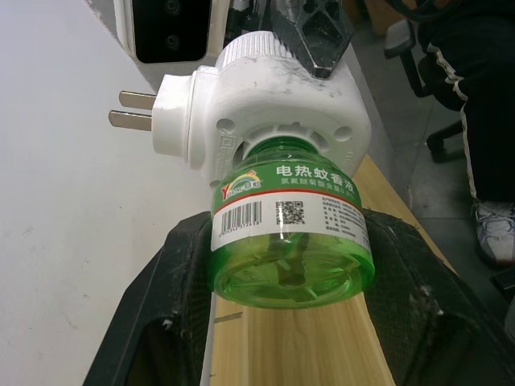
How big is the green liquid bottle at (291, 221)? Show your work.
True size ≈ 4.8 cm
Endpoints: (291, 137), (291, 308)
Size in the image = 308 - 137 = 171 px
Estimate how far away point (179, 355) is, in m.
0.061
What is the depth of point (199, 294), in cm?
6.8
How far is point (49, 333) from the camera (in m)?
0.245
